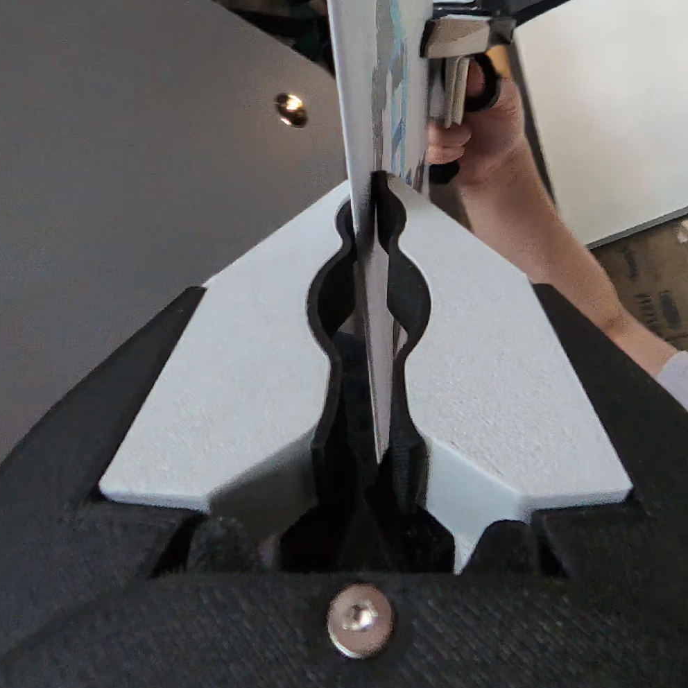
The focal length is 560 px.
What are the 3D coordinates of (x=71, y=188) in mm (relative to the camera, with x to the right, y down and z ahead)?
(-162, -97, 332)

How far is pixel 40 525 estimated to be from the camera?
0.069 meters

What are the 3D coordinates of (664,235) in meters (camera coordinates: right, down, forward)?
(1.369, -0.478, 2.251)

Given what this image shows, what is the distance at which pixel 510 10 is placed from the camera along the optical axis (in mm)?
1117

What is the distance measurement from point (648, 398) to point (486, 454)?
2.5 cm

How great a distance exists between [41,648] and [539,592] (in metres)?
0.045

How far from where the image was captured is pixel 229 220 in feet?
1.325

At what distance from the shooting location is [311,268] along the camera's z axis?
10.0 centimetres

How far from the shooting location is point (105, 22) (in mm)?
369

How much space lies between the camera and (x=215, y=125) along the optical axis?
1.359ft

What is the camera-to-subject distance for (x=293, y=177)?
1.503 ft

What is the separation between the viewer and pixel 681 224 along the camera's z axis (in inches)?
86.67

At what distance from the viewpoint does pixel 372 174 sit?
125mm

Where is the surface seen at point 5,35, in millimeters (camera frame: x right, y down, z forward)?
(-207, -191, 322)
